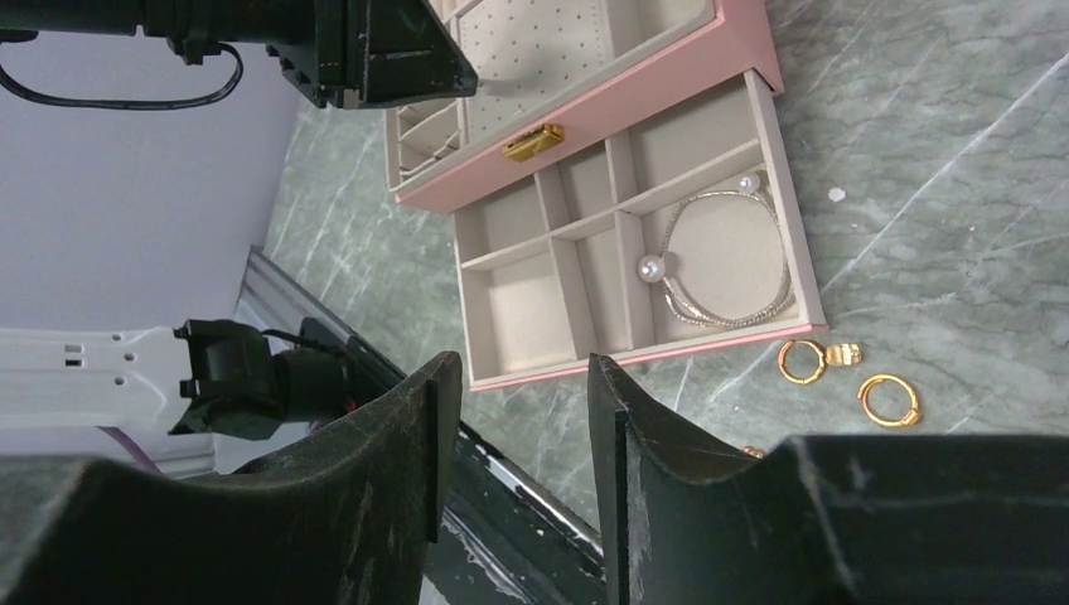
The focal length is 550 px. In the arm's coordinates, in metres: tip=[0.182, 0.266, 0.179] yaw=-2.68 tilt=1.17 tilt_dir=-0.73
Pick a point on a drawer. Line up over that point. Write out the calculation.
Drawer: at (562, 230)
Where the gripper would land: (754, 377)
Offset right in the image ≈ -0.095 m
Offset up in the image ≈ 0.087 m
Image right, in the arm's axes = (cos(yaw), sin(yaw)) = (cos(-2.68), sin(-2.68)) = (-0.895, -0.445)
Image up, in the arm's axes = (-sin(yaw), cos(yaw)) = (0.445, -0.895)
Move = offset right × image right + offset up × image up = -0.095 × (-0.895, -0.445) + 0.087 × (0.445, -0.895) = (0.124, -0.036) m
Goal = tip + move = (0.182, 0.266) + (0.124, -0.036) = (0.306, 0.230) m
Distance to move = √(0.124² + (-0.036)²) = 0.129 m
Already lined up (within 0.02 m)? 0.129 ≥ 0.02, so no
